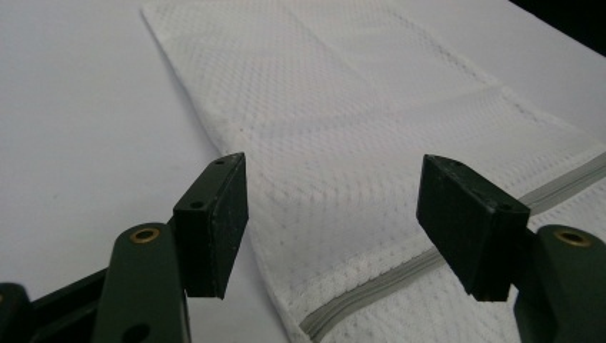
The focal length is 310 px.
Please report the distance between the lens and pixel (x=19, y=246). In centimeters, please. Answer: 13.4
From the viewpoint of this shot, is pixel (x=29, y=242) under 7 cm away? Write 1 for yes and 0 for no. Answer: 0
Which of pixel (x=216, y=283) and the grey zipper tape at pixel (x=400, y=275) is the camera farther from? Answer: grey zipper tape at pixel (x=400, y=275)
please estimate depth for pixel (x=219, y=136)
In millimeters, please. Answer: 194
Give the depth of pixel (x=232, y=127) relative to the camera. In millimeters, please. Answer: 201
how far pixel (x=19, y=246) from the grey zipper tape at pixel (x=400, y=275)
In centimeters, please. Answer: 17.6
